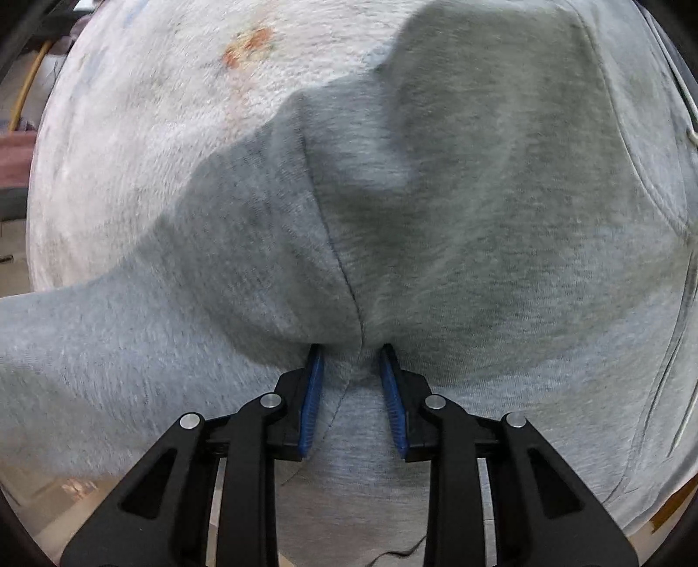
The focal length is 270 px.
(1) Need depth of the pale bed cover seen at (153, 109) from the camera. [inches] Number only.
Solution: 4.4
(2) Could you figure out which of pixel (208, 321) and pixel (435, 172) is farther away?
Solution: pixel (208, 321)
(3) Tell me the distance between the camera and pixel (224, 241). [inches] Number only.
Solution: 4.4
(4) How far is the large grey hoodie seen at (480, 196) from me, looking through this camera, in inches? Number only.
Solution: 3.5
(5) What's the distance from my viewpoint to pixel (352, 466), in inches? Number only.
Solution: 4.0
(6) how about pixel (250, 172), is it farther than 3.3 in from the camera
Solution: Yep.
